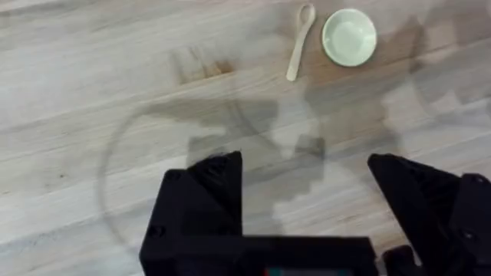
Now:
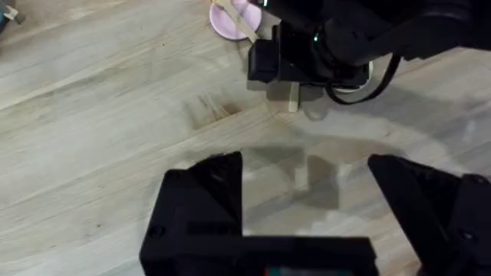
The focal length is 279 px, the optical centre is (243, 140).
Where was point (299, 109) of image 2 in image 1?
[297, 78]
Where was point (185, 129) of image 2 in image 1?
[169, 82]
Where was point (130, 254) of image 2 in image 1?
[94, 210]
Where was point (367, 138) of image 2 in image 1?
[362, 119]
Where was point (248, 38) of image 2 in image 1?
out of view
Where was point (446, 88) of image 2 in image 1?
[448, 78]
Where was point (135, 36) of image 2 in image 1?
out of view
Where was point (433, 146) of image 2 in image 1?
[422, 136]
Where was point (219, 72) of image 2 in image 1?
[216, 21]
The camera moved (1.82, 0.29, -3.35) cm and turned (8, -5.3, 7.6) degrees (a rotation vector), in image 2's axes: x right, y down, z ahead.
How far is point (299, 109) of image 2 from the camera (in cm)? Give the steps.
Match in image 1: (297, 78)
Lens distortion: small
Without the rotation = (297, 78) rotated by (-8, 5.3, -7.6) degrees = (317, 109)
Shift in x = 317 - 299 = 18 px
Pixels from centre = 317 - 243 = 74 px
Depth = (focal length × move right - pixels from centre × move ahead) / shift = (279 × 1.82 - 74 × (-3.35)) / 18 = (507.78 - (-247.9)) / 18 = 755.68 / 18 = 42.0 cm
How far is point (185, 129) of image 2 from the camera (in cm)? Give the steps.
Match in image 1: (169, 82)
Lens distortion: small
Without the rotation = (169, 82) rotated by (-8, 5.3, -7.6) degrees = (193, 131)
Shift in x = 193 - 185 = 8 px, too small to triangulate
Depth ≈ 41.7 cm
